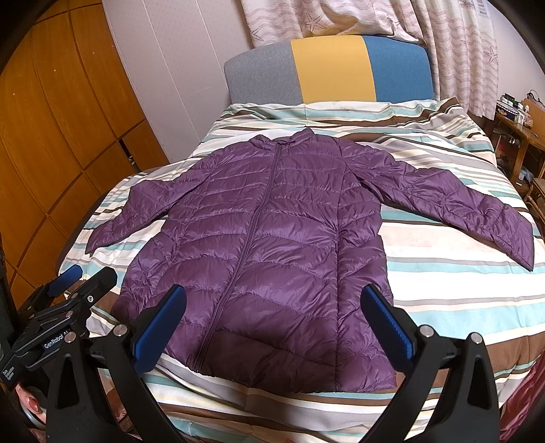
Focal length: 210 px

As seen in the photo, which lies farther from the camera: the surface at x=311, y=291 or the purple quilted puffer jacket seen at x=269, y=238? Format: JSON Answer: {"estimate": "purple quilted puffer jacket seen at x=269, y=238"}
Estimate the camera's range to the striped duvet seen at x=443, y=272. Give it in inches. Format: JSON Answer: {"estimate_in": 9.0}
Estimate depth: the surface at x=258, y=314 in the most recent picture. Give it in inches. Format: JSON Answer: {"estimate_in": 9.2}
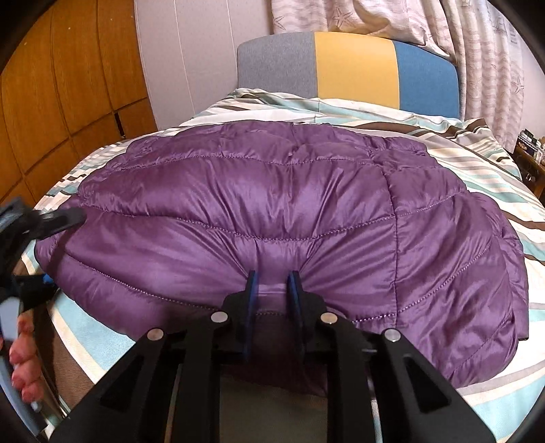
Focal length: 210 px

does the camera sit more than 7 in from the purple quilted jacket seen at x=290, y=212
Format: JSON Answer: {"estimate": false}
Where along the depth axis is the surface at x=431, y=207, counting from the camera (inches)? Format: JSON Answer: {"estimate_in": 4.7}
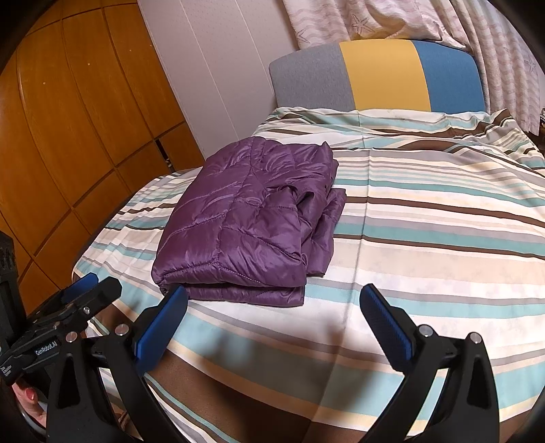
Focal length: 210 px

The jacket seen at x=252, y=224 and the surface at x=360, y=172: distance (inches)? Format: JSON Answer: {"estimate_in": 11.0}
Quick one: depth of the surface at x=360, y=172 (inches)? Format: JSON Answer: {"estimate_in": 14.9}
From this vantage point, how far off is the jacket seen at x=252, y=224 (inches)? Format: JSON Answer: {"estimate_in": 8.2}
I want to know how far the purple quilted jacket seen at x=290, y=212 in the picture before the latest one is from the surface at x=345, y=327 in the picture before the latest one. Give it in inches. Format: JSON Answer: {"estimate_in": 3.0}
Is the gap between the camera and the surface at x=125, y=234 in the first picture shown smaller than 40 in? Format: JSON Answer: {"estimate": true}
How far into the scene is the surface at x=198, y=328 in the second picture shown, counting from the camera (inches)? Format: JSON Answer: {"estimate_in": 2.6}
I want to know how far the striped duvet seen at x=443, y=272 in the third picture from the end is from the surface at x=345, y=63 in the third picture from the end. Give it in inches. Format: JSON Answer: {"estimate_in": 40.1}
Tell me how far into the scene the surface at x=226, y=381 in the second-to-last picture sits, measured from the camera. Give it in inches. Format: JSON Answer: {"estimate_in": 3.5}
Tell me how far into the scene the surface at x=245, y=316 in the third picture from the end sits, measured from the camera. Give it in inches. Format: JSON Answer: {"estimate_in": 9.1}
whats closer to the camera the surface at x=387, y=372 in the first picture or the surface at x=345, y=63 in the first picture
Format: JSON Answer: {"estimate": "surface at x=387, y=372 in the first picture"}
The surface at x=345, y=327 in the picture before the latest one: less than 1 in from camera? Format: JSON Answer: {"estimate": false}
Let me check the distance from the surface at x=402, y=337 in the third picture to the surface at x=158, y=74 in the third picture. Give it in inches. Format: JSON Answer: {"estimate_in": 78.0}
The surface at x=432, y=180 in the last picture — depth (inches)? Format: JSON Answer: {"estimate_in": 11.6}
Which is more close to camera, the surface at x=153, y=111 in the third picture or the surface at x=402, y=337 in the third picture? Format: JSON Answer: {"estimate": "surface at x=402, y=337 in the third picture"}
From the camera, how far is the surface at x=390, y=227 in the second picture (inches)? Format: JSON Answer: {"estimate_in": 4.5}
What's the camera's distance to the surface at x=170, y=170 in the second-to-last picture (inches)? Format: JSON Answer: {"estimate_in": 5.7}
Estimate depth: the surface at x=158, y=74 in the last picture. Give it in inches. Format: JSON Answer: {"estimate_in": 46.7}
